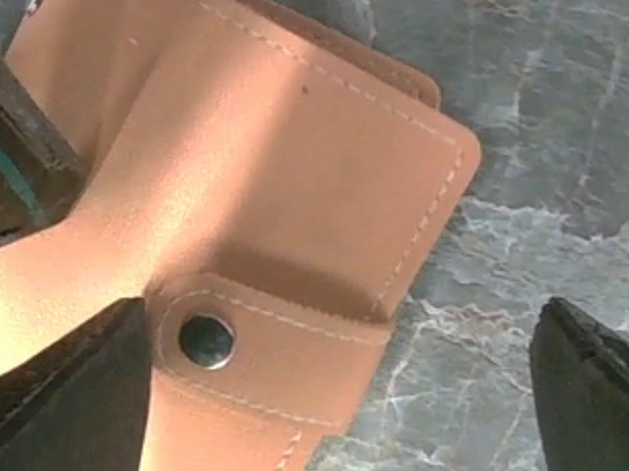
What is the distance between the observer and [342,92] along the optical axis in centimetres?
14.2

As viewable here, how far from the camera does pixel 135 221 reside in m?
0.150

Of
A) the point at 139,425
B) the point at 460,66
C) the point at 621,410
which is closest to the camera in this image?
the point at 621,410

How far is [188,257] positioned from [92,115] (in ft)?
0.094

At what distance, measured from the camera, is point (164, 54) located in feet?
0.471

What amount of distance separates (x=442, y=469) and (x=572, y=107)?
0.247ft

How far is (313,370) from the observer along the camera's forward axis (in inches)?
5.90

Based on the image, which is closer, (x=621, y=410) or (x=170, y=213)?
(x=621, y=410)

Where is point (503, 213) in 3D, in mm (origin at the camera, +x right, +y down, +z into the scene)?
(35, -4, 164)

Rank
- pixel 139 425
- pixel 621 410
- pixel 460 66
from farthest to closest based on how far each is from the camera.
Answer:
pixel 460 66
pixel 139 425
pixel 621 410

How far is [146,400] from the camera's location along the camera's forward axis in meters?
0.141

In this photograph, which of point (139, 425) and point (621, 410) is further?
point (139, 425)

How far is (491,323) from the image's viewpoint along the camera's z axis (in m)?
0.168

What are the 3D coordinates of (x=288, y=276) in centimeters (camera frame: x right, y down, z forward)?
(-0.4, 0.7, 14.8)

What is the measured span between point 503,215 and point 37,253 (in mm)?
84

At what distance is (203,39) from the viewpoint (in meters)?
0.142

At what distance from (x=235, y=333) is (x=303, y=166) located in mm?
30

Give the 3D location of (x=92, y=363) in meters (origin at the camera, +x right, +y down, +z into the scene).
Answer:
(-0.028, 0.016, 0.114)

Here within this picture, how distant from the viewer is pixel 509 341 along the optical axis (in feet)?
0.554

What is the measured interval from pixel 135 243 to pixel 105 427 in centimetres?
3.9

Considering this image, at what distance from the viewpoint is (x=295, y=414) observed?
0.499ft
